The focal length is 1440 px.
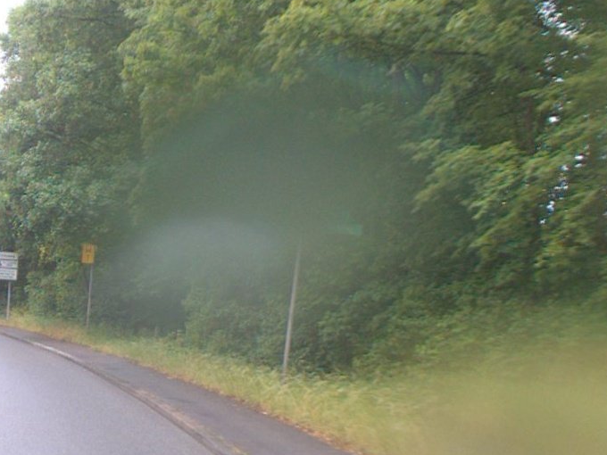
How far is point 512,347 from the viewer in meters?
21.9

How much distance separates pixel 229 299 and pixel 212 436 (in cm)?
1866

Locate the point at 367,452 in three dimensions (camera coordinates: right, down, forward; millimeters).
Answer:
(625, 2126, 14389)

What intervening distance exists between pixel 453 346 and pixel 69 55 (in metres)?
30.1

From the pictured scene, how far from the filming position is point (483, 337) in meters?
22.8

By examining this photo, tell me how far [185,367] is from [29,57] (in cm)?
3504

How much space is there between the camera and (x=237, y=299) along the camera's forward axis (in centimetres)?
3043

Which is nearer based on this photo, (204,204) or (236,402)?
(236,402)

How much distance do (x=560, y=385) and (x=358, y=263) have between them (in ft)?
27.0

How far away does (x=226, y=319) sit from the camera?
1284 inches

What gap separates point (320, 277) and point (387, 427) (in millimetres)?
11633

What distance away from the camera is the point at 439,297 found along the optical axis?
24.2m

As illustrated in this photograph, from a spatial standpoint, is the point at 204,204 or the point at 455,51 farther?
the point at 204,204

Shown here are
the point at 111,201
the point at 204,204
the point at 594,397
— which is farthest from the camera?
the point at 111,201

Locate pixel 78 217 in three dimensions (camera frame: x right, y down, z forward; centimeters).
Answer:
(-745, -35, 4761)

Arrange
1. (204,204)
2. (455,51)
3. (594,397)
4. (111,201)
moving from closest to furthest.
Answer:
(594,397) → (455,51) → (204,204) → (111,201)

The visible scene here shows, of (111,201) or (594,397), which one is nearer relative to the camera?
(594,397)

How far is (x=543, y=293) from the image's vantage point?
921 inches

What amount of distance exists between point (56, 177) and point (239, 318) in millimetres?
19187

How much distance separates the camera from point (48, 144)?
49.6 metres

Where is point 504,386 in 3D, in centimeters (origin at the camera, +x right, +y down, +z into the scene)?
(257, 196, 1903)

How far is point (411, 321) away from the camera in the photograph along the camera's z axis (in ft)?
76.9

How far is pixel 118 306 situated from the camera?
50976mm
